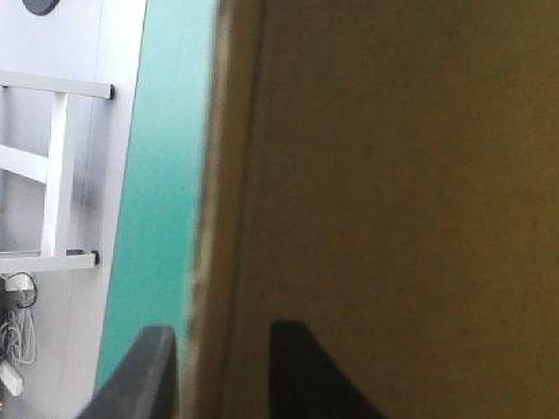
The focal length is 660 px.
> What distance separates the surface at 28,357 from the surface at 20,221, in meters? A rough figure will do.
Estimated: 0.53 meters.
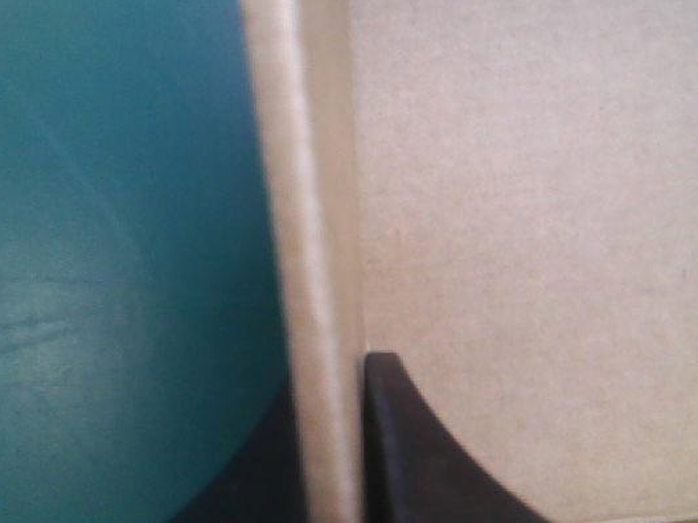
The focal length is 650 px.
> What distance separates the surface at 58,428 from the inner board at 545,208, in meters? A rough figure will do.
Estimated: 0.15 meters.
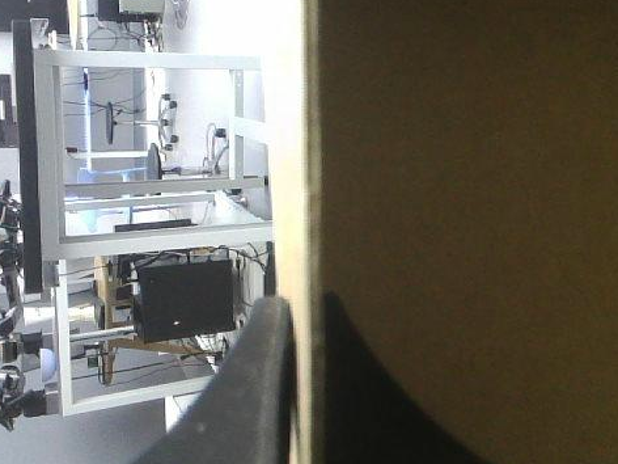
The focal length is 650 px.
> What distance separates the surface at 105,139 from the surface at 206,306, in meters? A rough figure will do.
Estimated: 2.21 meters.
